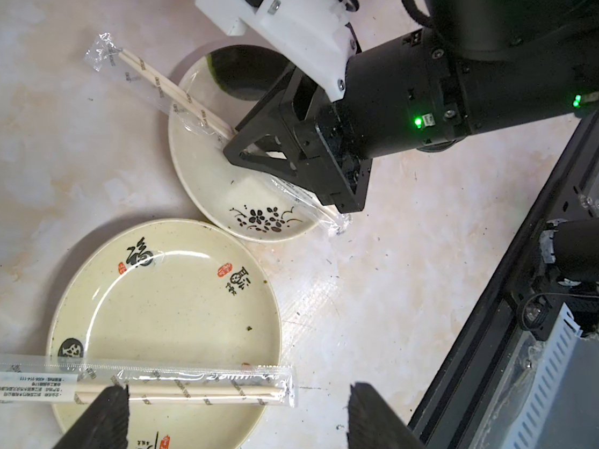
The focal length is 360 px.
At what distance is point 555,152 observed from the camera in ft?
1.736

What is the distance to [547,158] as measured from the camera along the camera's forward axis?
1.701ft

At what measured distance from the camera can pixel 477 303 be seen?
1.363ft

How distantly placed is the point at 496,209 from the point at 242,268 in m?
0.320

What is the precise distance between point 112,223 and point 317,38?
0.170 metres

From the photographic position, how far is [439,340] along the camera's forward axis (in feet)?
1.228

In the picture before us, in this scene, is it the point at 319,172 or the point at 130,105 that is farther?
the point at 130,105

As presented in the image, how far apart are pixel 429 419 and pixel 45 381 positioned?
0.314 m

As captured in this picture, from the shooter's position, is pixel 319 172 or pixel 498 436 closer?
pixel 319 172

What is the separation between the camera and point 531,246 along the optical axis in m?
0.454

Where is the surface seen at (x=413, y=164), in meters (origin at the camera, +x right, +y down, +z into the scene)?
(0.111, -0.059, 0.392)

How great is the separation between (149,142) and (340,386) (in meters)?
0.237

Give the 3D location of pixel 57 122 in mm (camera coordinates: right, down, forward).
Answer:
(-165, -65, 217)

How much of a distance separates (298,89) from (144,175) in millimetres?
124

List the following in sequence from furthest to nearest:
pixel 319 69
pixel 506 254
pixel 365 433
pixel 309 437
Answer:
1. pixel 506 254
2. pixel 309 437
3. pixel 319 69
4. pixel 365 433

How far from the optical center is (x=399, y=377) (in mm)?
344

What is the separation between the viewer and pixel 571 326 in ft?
1.575

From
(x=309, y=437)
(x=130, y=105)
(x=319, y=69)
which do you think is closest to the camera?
(x=319, y=69)

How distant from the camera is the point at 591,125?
582 mm

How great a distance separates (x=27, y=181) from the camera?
8.02 inches

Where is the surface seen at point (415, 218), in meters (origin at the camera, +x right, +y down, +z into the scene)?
(0.108, -0.007, 0.380)

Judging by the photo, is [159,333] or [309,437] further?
[309,437]

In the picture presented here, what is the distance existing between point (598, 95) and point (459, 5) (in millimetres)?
77
